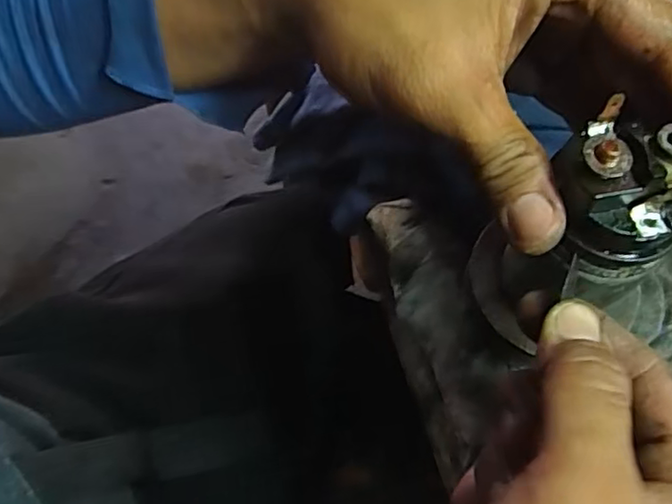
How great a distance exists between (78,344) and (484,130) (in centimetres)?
38.7

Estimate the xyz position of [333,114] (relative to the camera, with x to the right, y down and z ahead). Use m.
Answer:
(0.002, -0.069, 0.322)

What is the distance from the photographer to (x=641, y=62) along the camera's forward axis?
0.578ft

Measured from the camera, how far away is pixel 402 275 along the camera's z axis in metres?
0.30

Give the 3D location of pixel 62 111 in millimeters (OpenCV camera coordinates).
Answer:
(-110, -59, 291)

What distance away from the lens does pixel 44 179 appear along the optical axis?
136.7 centimetres

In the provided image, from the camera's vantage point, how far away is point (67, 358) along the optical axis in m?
0.48

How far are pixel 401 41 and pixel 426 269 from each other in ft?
0.43

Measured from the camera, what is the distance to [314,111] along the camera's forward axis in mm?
332

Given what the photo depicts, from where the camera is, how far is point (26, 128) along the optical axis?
1.006ft

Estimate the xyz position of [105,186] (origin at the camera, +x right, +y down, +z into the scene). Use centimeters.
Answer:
(-43.3, -13.1, 134.8)

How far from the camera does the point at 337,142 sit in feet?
1.08

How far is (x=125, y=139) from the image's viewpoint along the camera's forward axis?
135.0 centimetres

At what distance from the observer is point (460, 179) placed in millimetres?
286
